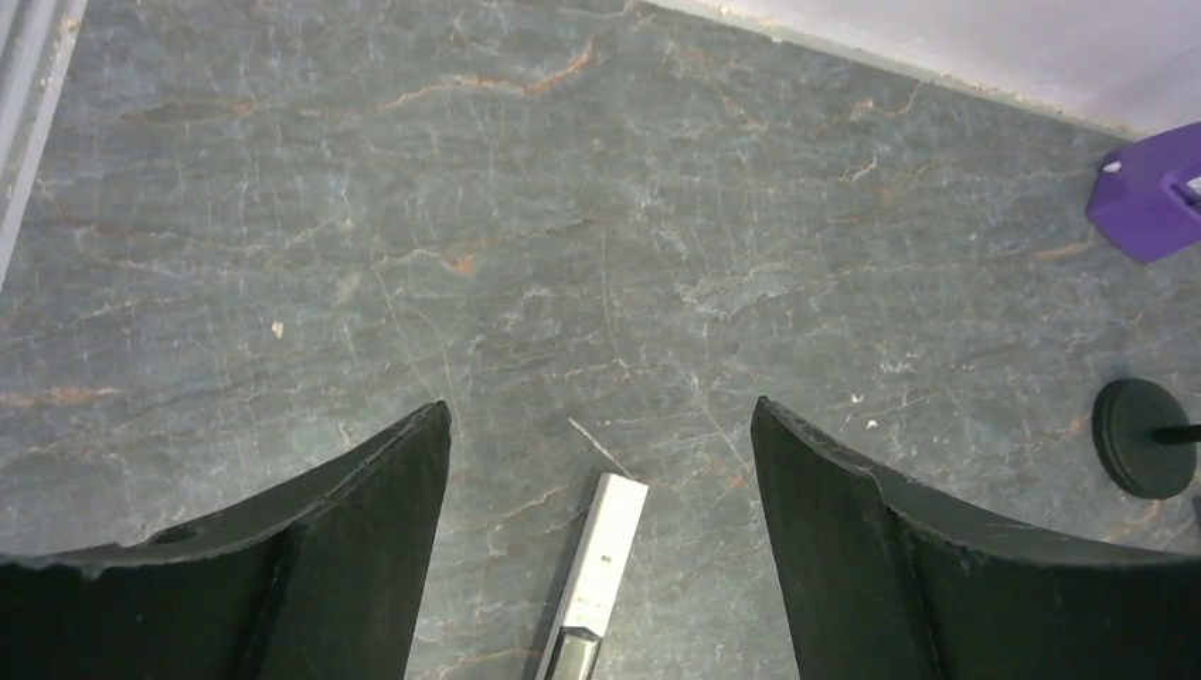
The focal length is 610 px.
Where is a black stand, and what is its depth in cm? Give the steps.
Location: (1145, 435)
Endpoints: (1146, 381), (1146, 497)
Span in the image = 497 - 381 = 116 px
Physical span: about 11.1 cm
Depth = focal length * physical span / span in the image = 610 * 11.1 / 116 = 58.4 cm
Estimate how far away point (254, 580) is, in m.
0.066
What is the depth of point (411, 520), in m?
0.119
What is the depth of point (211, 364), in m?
0.377
